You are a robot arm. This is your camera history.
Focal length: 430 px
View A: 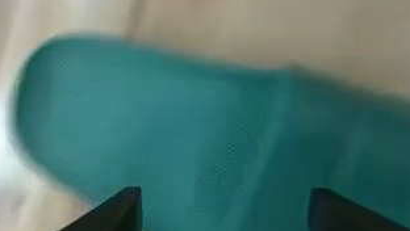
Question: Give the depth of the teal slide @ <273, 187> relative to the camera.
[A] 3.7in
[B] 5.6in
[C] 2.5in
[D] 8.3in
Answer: [B]

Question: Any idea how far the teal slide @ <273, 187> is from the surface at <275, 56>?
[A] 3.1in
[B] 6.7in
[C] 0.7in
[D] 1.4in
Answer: [A]

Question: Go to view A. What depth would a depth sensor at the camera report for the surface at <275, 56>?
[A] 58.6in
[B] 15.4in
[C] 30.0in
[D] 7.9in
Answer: [D]

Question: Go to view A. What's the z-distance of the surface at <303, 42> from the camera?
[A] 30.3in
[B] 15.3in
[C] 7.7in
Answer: [C]

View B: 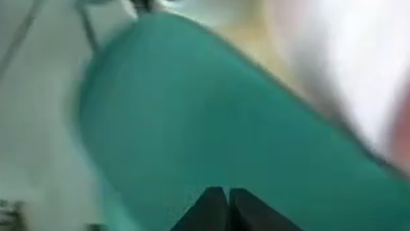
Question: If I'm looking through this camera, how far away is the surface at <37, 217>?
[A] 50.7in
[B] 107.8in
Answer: [B]

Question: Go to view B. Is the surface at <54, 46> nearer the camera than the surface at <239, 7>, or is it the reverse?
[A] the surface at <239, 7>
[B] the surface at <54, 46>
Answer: [A]

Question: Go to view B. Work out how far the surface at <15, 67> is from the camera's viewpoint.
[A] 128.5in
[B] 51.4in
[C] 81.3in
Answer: [A]

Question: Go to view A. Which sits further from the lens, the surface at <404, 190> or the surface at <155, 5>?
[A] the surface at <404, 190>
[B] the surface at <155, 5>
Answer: [B]

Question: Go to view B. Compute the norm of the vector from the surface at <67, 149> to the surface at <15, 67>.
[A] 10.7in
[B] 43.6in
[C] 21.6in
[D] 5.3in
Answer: [B]

